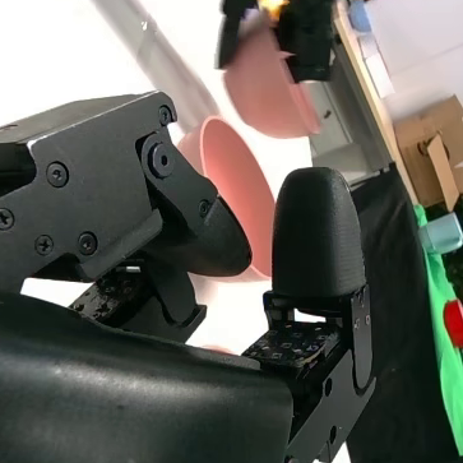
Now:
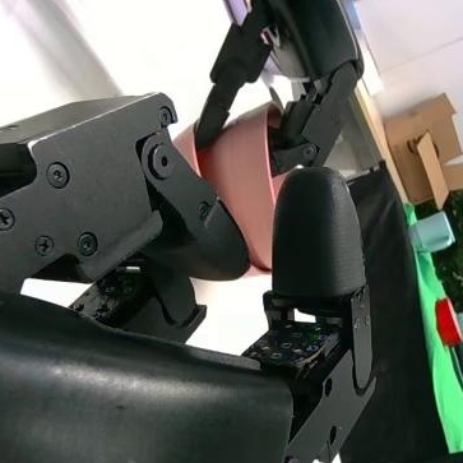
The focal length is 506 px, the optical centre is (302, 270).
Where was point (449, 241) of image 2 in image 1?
[460, 243]
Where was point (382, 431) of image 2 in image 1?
[391, 433]
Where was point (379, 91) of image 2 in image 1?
[389, 93]
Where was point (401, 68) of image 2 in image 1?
[411, 70]
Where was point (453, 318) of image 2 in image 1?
out of view
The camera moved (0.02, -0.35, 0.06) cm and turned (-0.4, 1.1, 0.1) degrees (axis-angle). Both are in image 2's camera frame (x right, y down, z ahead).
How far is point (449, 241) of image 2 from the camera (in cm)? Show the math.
In image 1: (460, 243)
Lens distortion: small
Corrected for the turn = (460, 243) rotated by (0.4, -1.1, -0.1) degrees = (449, 239)
Parallax in y = 239 - 241 = -2 px, too small to triangulate
Depth by eye ≈ 114.5 cm
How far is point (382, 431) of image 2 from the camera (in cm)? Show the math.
In image 1: (391, 433)
Lens distortion: small
Corrected for the turn = (391, 433) rotated by (0.4, -1.1, -0.1) degrees = (381, 428)
Parallax in y = 428 - 431 = -3 px, too small to triangulate
Depth by eye ≈ 94.6 cm
